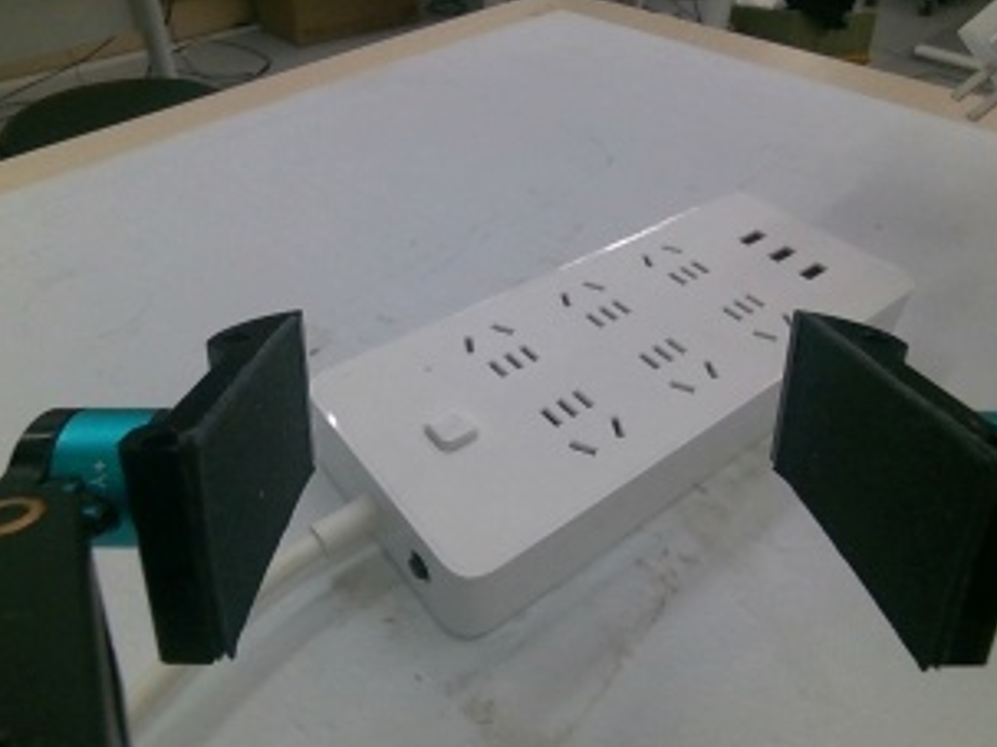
Operator: How wide is the power strip at (541, 416) where the fingers would close on it?
A: 1.9 centimetres
B: 4.1 centimetres
C: 0.9 centimetres
D: 8.9 centimetres
Robot: D
